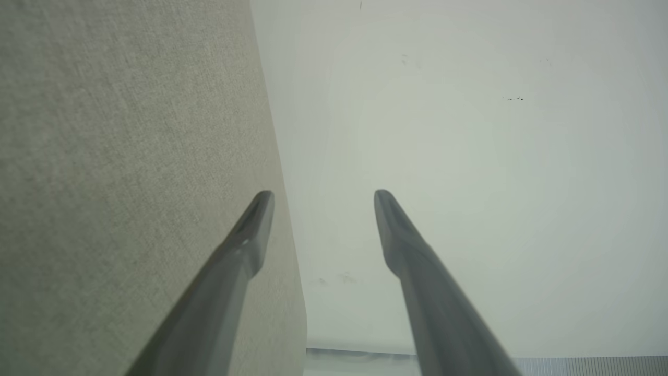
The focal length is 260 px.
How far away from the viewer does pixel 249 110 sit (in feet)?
0.988

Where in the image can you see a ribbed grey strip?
[589,366]

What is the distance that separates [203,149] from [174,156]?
0.033 meters

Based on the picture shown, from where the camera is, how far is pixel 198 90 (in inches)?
7.95

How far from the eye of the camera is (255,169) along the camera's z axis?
310mm

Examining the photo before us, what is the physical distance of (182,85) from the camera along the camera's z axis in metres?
0.185

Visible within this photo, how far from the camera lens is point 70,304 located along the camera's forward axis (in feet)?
0.379

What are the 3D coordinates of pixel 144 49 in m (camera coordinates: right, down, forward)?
(-0.117, -0.081, 0.151)

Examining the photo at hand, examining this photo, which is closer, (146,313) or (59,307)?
(59,307)

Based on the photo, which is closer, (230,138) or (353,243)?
(230,138)

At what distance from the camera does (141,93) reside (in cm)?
15.0

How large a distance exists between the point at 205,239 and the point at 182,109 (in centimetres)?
10.6

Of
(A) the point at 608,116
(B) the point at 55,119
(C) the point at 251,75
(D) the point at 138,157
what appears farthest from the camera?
(A) the point at 608,116

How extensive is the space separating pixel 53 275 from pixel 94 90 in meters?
0.091

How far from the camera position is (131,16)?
5.59 inches

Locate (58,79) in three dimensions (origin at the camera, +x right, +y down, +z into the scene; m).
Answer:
(-0.125, -0.046, 0.107)

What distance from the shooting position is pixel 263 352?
0.344 metres

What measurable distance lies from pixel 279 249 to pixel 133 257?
27.3 cm
